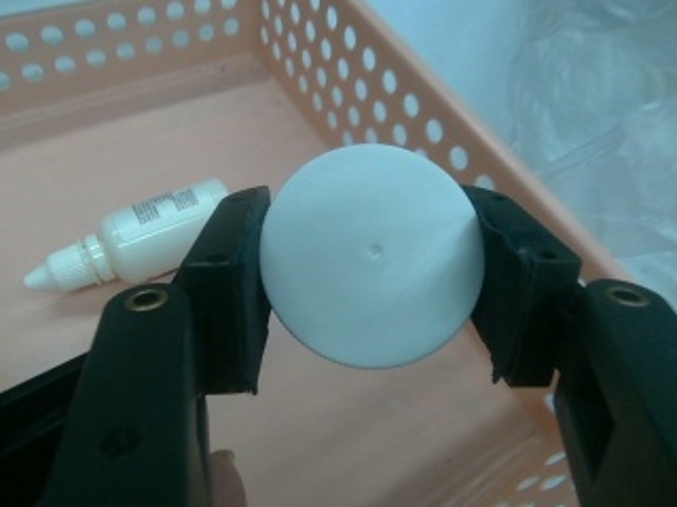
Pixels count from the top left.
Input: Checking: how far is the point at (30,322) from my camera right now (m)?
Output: 0.186 meters
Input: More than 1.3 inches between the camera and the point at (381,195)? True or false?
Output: true
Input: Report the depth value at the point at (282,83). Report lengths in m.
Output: 0.265 meters
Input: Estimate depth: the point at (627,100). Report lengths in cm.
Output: 29.4 centimeters
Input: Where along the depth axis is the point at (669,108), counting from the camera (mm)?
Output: 296 millimeters
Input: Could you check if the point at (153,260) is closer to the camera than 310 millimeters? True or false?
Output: true
